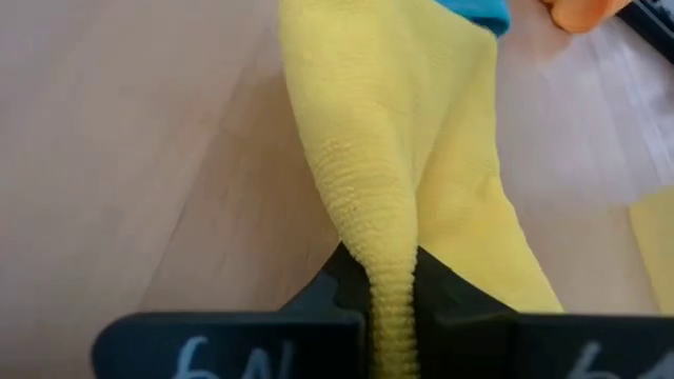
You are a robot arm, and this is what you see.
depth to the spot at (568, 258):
18.0cm
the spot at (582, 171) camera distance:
22.8cm
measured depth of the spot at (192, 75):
11.4cm
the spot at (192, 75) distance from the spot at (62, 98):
3.7cm
